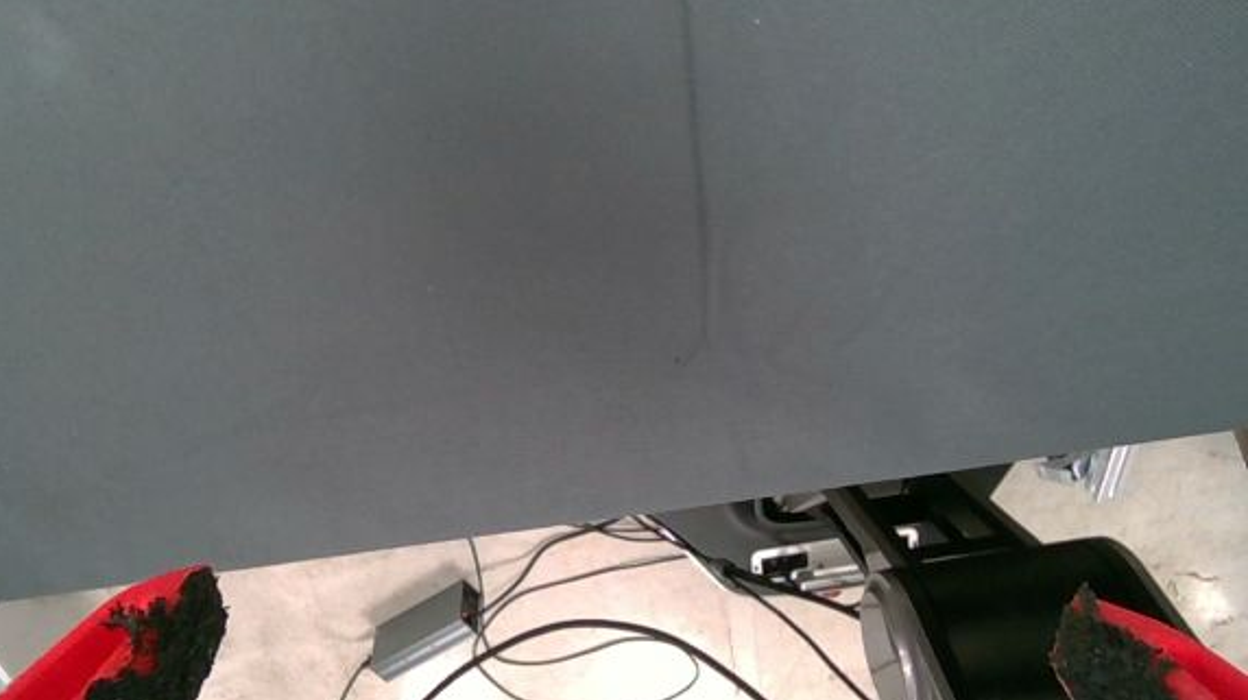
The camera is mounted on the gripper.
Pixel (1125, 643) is 194 mm above the table.
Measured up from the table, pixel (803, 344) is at 0 mm.
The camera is 251 mm above the table.
